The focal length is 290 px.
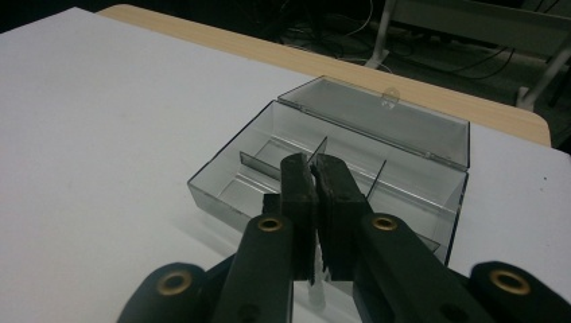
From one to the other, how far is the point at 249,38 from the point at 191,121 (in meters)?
0.260

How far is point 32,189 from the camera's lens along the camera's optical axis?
10.71 inches

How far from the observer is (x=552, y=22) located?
111.6 centimetres

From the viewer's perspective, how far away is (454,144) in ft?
0.955

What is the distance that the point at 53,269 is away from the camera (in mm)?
220

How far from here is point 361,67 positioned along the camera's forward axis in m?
0.453

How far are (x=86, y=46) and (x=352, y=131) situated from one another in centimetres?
45.4

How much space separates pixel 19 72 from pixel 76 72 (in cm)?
7.9

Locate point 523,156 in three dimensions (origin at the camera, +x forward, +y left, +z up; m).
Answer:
(0.303, -0.249, 0.004)

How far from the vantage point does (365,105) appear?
345mm

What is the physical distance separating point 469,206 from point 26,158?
0.436 meters

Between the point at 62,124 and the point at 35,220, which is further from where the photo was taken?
the point at 62,124

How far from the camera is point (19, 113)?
34.8cm

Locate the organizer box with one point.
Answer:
(350,158)

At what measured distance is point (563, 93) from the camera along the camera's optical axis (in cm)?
147.2

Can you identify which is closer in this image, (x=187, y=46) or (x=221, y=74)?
(x=221, y=74)

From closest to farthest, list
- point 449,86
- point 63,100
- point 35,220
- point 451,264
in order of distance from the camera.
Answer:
point 451,264 < point 35,220 < point 63,100 < point 449,86

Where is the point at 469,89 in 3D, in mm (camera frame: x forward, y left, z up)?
(1493, -946, 368)
